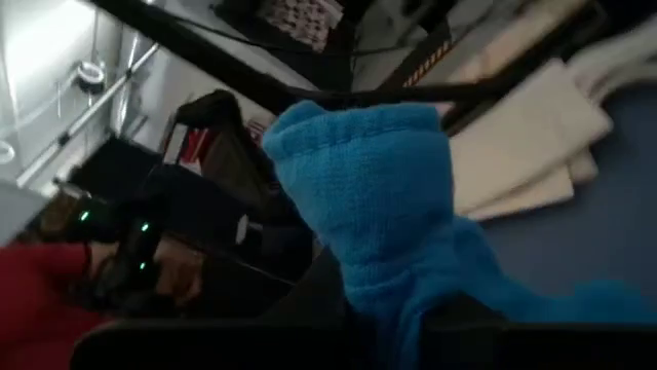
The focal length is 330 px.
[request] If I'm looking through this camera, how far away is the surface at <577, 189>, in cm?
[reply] About 32.2 cm from the camera.
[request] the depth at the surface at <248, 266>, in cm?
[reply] It's roughly 237.0 cm from the lens.
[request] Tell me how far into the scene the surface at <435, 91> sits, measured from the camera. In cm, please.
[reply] 45.2 cm.
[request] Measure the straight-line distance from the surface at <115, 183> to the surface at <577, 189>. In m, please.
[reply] About 2.430 m, straight-line.
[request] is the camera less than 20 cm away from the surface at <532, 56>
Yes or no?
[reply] no
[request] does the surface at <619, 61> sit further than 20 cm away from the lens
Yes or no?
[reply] yes
